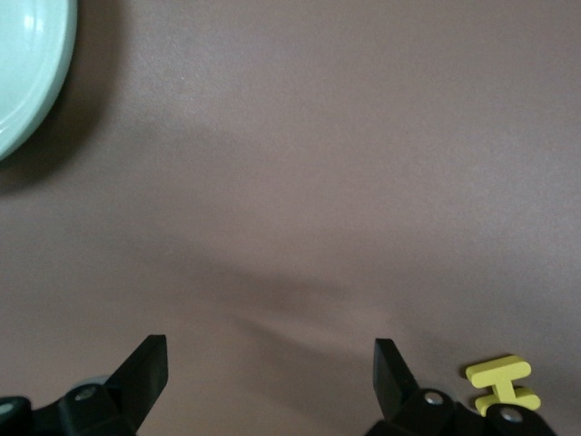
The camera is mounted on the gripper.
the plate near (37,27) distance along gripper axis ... 0.03 m
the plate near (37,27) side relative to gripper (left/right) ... Left
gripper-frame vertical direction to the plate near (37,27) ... Up
